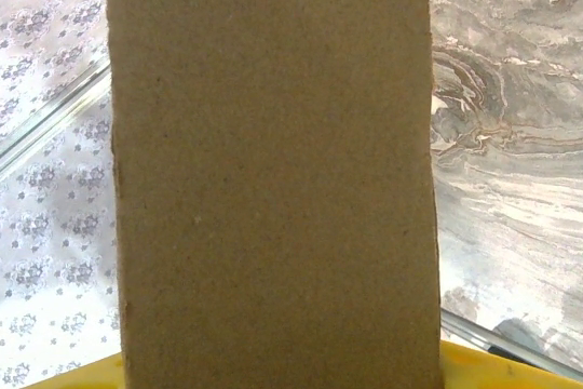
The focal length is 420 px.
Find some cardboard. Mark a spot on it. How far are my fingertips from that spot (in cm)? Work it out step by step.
Where the fingertips would meet: at (299, 359), depth ≈ 9.3 cm
Cardboard: at (278, 260), depth ≈ 6.3 cm
Ahead = object depth - fingertip depth = 6.3 - 9.3 = -3.0 cm
Right of the fingertips ≈ -0.4 cm
Down from the fingertips ≈ -2.6 cm
Total distance = sqrt(ahead^2 + right^2 + down^2) = sqrt((-3.0)^2 + (-0.4)^2 + (-2.6)^2) = 4.0 cm
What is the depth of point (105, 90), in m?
0.769
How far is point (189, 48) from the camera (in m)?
0.061
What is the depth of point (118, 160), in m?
0.062
